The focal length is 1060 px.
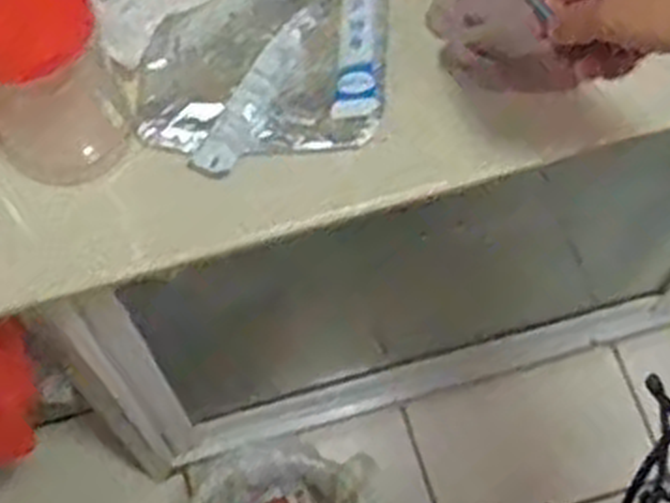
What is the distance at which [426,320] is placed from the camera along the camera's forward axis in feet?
4.716

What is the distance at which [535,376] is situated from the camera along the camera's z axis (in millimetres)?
1452

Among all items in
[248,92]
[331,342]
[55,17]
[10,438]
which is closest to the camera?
[55,17]

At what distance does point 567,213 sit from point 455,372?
0.260 m

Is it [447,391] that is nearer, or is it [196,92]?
[196,92]

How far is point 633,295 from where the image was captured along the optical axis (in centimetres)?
141.7

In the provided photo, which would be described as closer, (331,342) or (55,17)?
(55,17)

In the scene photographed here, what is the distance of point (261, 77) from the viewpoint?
2.424 ft

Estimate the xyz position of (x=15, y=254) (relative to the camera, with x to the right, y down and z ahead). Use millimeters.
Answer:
(-214, 2, 704)

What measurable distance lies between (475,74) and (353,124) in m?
0.095

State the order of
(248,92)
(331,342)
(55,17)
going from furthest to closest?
(331,342)
(248,92)
(55,17)

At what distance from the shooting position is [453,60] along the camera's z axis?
0.757 metres

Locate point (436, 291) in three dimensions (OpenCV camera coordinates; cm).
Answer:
(13.6, 5.5, 143.7)

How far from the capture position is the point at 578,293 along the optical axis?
1429mm

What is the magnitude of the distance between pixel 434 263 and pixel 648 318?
0.952ft

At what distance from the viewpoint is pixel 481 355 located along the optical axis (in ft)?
4.745

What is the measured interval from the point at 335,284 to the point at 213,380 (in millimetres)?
205

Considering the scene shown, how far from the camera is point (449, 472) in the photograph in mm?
1435

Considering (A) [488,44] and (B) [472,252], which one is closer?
(A) [488,44]

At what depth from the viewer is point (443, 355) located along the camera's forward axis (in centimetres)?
144.3

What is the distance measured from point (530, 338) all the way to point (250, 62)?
2.650ft

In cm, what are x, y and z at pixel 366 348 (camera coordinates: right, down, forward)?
(4.2, 12.9, 141.8)

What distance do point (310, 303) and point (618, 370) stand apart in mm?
423
